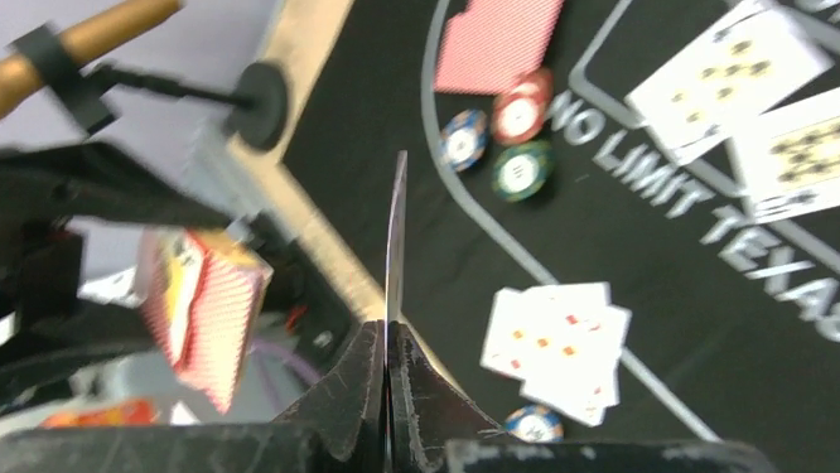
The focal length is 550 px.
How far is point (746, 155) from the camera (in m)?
0.328
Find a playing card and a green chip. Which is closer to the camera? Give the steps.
Playing card: at (825, 151), depth ≈ 30.2 cm
Green chip: at (521, 168), depth ≈ 41.0 cm
Comparison: 30.2 < 41.0
Answer: playing card
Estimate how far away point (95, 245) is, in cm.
80.4
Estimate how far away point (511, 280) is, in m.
0.440
